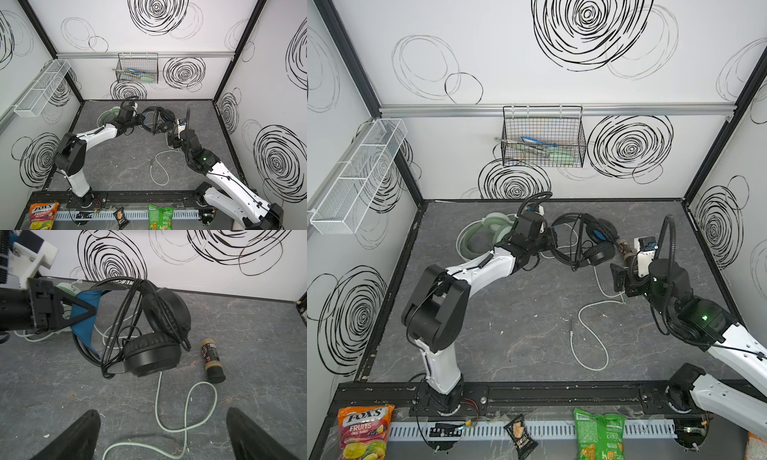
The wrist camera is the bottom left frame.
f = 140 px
am I lined up on the black headset located at (153, 355) to within 4 centimetres
True or false?
Answer:
True.
Determine if the end effector, advanced 4.7 centimetres along its pointing direction, would still be short of the black headset located at (153, 355). True or false?
Answer:
True.
Fingertips to the bottle located at (212, 362): how far?
Answer:
26.9 centimetres.
